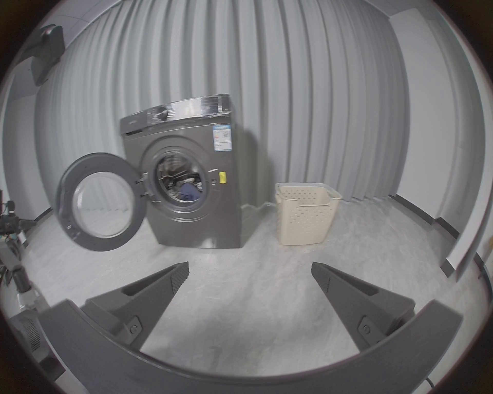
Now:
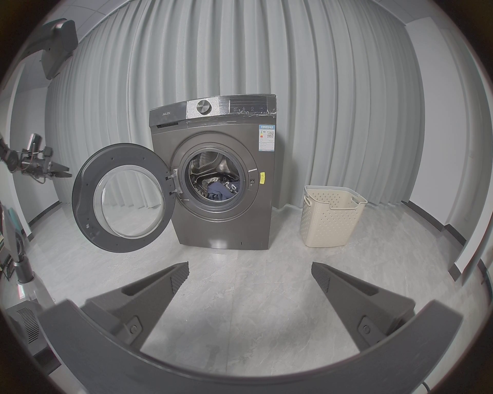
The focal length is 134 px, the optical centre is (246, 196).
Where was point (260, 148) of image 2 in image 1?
[217, 149]
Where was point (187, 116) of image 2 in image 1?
[150, 123]
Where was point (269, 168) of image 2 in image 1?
[229, 168]
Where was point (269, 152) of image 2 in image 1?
[226, 151]
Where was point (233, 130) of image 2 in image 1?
[191, 132]
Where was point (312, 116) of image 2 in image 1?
[285, 113]
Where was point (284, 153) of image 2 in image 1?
[258, 151]
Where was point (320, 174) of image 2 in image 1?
[298, 170]
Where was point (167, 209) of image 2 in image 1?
[137, 211]
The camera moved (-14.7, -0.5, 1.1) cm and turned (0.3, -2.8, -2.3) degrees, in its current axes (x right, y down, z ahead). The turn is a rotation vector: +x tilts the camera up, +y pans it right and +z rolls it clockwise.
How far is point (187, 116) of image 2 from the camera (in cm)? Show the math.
Match in image 1: (150, 123)
Lens distortion: too large to triangulate
Depth by eye ≈ 49.0 cm
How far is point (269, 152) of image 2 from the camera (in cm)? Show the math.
Match in image 1: (226, 151)
Lens distortion: small
Corrected for the turn = (226, 151) rotated by (-0.3, 2.8, 2.3) degrees = (234, 151)
Disparity in x = 234 − 269 = -35 px
Pixels from centre = 234 − 246 = -12 px
Depth = (focal length × move right − pixels from centre × move ahead) / disparity = (134 × (-14.7) − (-12) × 1.1) / (-35) = (-1969.8 − (-13.2)) / (-35) = -1956.6 / (-35) = 55.9 cm
